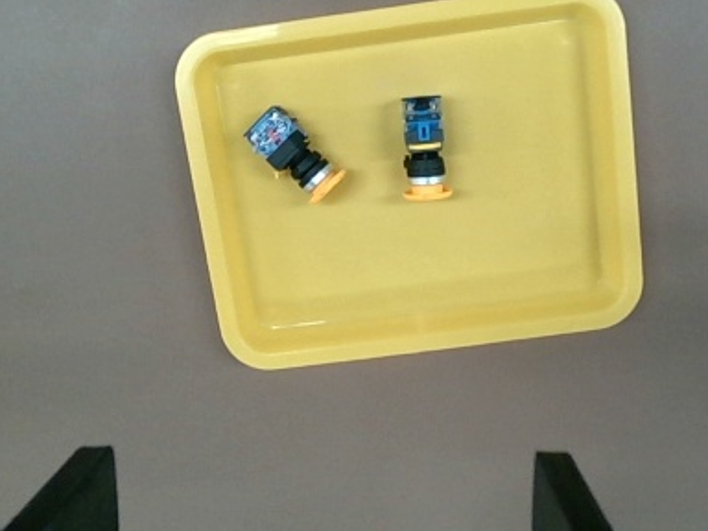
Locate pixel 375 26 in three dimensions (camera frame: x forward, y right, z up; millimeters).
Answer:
(506, 15, 174)

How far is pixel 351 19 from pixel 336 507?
1.346ft

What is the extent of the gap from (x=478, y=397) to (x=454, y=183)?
182 millimetres

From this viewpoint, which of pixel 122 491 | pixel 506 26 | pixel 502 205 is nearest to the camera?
pixel 506 26

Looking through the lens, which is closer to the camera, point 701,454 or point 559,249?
point 559,249

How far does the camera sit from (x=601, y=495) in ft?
2.034

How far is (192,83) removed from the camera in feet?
1.718

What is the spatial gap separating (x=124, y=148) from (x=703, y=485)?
560mm

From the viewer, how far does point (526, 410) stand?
1.981ft

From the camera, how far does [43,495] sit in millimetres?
133

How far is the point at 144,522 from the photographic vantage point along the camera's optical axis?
2.143 ft

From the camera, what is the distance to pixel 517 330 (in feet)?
1.845

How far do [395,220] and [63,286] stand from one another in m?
0.281

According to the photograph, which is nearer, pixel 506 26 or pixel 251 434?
pixel 506 26

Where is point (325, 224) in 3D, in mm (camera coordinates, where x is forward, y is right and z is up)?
(573, -22, 34)

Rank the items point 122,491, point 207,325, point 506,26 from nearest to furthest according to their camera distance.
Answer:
point 506,26 < point 207,325 < point 122,491

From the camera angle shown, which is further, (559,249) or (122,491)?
(122,491)

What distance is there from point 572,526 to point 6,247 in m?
0.577

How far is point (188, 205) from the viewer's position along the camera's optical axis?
0.578 metres

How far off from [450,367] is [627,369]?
0.147 meters

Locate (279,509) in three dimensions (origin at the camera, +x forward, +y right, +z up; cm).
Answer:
(64.2, -6.4, -21.2)

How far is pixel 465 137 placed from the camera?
1.802ft

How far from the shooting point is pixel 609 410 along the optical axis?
600 millimetres
